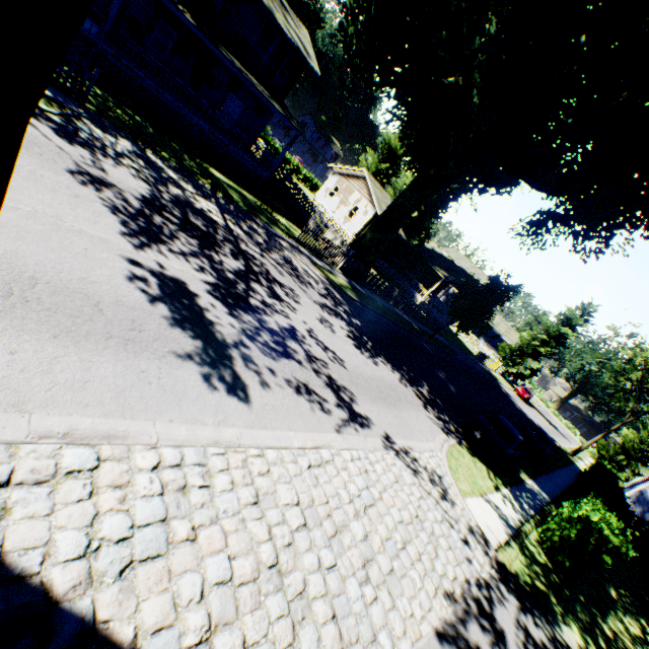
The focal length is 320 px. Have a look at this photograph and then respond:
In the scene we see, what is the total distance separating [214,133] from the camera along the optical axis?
18.8 m

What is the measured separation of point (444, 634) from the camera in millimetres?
5473

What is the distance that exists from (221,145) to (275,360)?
17.3m

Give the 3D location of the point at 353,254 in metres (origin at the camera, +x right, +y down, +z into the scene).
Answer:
(1.83, -4.46, 20.52)

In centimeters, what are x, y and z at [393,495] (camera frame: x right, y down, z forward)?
(154, 380, 721)

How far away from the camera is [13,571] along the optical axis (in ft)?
8.77

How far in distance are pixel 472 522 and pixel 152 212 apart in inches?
483

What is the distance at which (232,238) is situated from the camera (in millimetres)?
11859

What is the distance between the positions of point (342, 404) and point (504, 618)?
5.63 m

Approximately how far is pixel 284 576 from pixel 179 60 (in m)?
26.3

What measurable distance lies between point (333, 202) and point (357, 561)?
3686cm

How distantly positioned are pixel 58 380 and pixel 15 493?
4.60 ft

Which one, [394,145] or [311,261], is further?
[394,145]

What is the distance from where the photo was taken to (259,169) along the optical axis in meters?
21.2

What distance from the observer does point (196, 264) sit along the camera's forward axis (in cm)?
861

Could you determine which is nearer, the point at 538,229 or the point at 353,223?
the point at 538,229

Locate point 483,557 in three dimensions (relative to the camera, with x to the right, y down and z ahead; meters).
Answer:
(3.96, 5.81, 8.10)

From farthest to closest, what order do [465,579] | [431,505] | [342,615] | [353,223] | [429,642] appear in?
[353,223], [431,505], [465,579], [429,642], [342,615]

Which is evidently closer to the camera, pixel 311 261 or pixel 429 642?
pixel 429 642

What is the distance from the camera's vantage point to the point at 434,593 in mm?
5977

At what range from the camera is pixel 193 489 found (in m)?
4.21

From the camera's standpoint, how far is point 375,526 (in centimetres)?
608

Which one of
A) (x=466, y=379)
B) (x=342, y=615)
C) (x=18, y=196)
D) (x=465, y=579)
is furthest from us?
(x=466, y=379)
